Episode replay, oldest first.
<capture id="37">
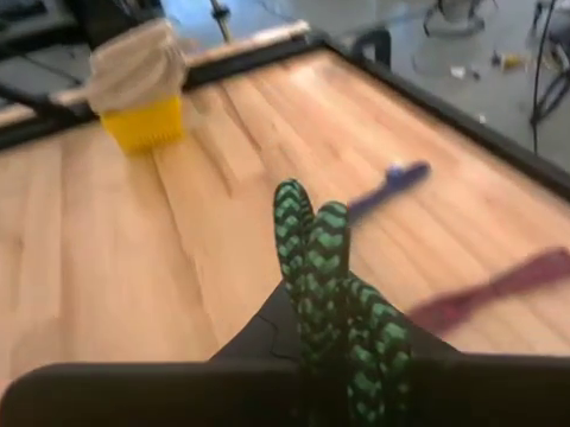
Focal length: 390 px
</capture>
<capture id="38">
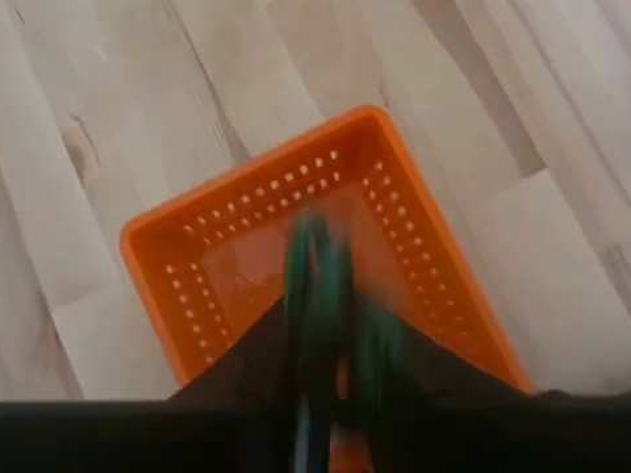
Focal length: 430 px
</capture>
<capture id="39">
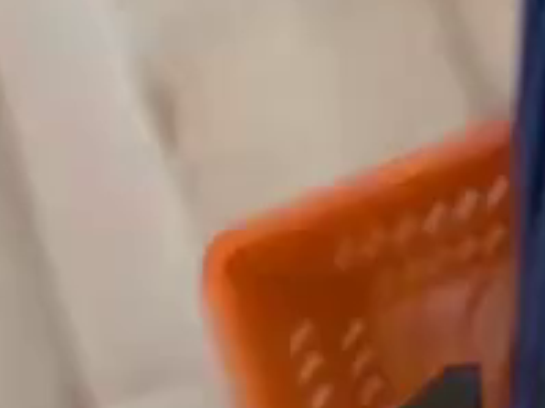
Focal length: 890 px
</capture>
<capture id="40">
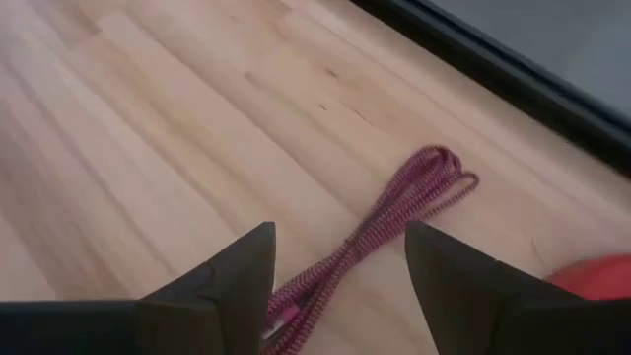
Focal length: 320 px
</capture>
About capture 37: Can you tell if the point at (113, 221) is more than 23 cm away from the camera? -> Yep
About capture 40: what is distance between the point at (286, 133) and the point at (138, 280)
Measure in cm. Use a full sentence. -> The 3D distance between the point at (286, 133) and the point at (138, 280) comes to 12.2 cm.
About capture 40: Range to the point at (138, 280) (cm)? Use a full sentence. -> The range from the camera to the point at (138, 280) is 17.4 cm.
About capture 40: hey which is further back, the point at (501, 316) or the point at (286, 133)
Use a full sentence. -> Of the point at (501, 316) and the point at (286, 133), the camera is farther from the point at (286, 133).
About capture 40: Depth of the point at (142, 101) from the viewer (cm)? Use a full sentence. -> The depth of the point at (142, 101) is 22.0 cm.
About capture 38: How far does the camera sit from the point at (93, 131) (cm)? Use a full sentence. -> The point at (93, 131) sits 24.0 cm from the camera.
